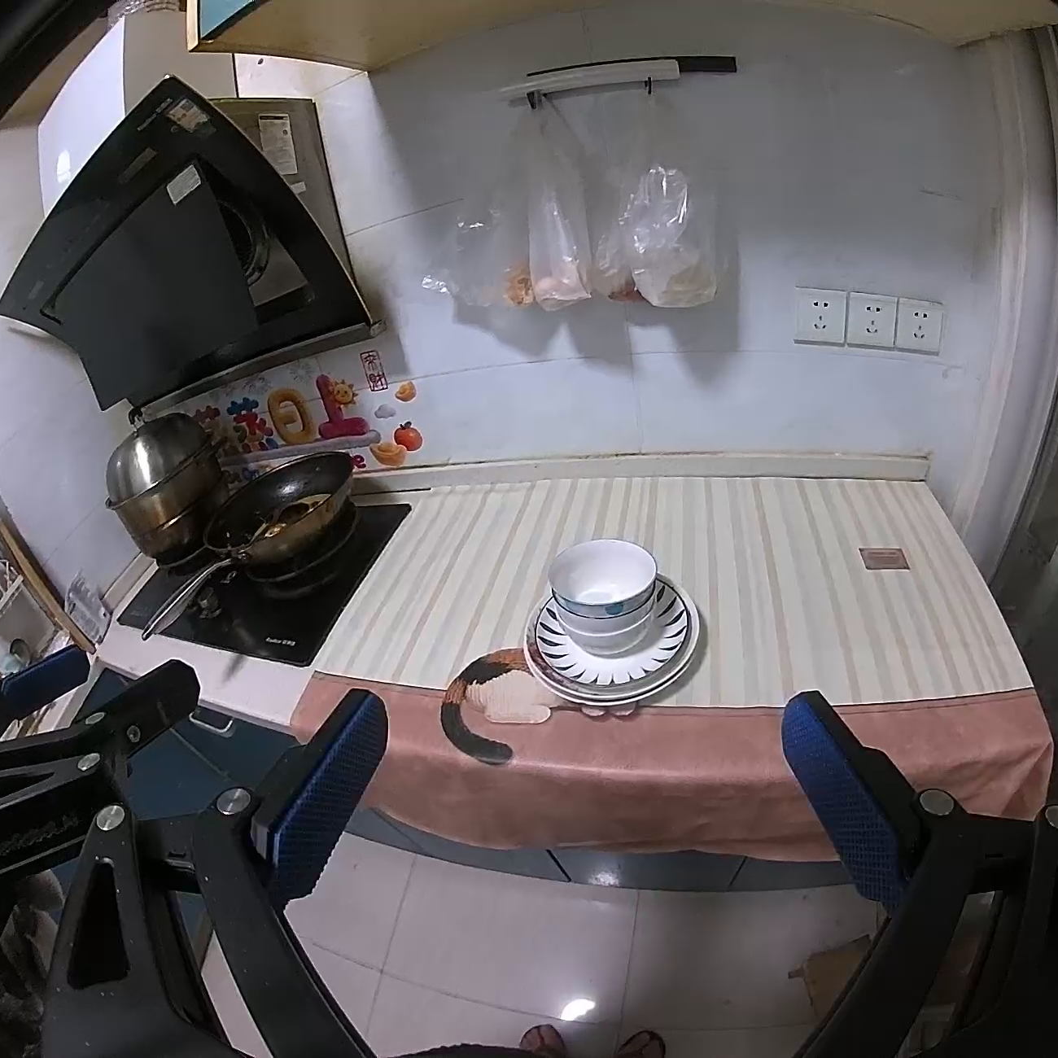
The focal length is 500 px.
### In the picture, does the path from the plate at (583,677) to the wok go down or up?
up

### The wok is staying where it is; to get the plate at (583,677) there, must it go farther from the camera or closer to it?
farther

### Is the plain white shallow bowl at (596,578) skinnier than 200 millimeters? Write 1 for yes and 0 for no.
1

### Assuming the camera doesn't move, which way should the wok be pushed sideways so it sits in the horizontal centre of the image?
right

### If the robot picked up the plain white shallow bowl at (596,578), would it need to carry it left or right to reach the wok?
left

### To end up at the wok, should the plate at (583,677) be nudged left or right?
left

